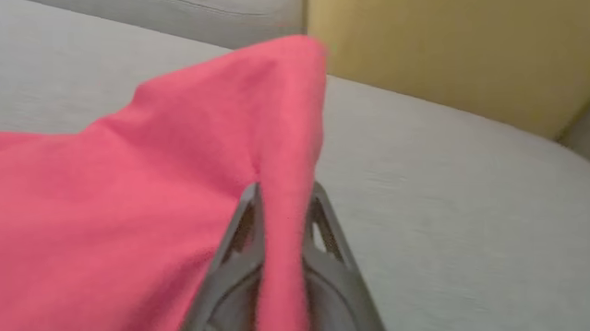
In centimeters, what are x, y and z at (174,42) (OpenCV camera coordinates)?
(-9.7, -9.8, 35.8)

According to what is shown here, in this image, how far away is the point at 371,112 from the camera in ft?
1.145

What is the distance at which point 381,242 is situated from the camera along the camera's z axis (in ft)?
0.796

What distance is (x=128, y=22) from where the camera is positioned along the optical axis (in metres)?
0.477

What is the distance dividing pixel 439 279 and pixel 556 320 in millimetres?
66

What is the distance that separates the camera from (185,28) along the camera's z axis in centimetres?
48.6

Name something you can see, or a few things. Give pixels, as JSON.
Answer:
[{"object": "red cloth", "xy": [9, 271]}]

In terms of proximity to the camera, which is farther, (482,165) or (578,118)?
(578,118)

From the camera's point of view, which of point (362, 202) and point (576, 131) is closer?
point (362, 202)

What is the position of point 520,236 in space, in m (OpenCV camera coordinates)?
(0.137, 0.043, 0.281)

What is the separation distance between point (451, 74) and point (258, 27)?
211mm

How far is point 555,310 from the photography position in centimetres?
24.6

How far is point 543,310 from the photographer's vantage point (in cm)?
24.3

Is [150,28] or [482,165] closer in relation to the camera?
[482,165]

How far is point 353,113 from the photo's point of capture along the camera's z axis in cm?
33.7

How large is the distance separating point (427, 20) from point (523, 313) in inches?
11.33

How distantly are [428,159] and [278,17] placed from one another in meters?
0.284

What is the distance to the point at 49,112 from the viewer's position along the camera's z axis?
0.805 ft
